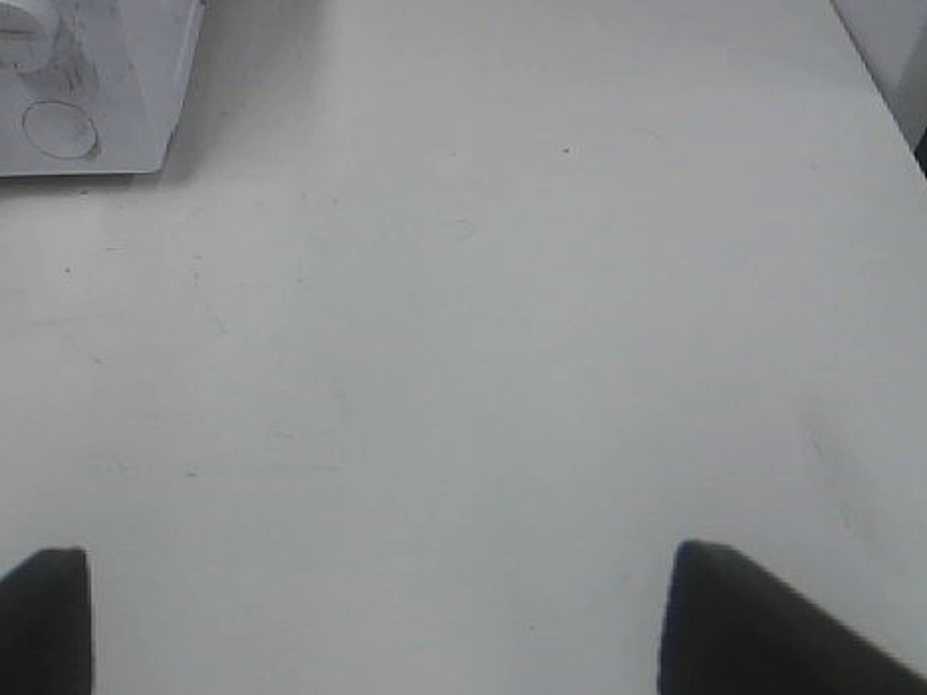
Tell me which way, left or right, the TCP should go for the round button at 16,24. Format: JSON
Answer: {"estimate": "left"}
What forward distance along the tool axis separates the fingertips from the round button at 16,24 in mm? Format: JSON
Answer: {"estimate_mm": 363}
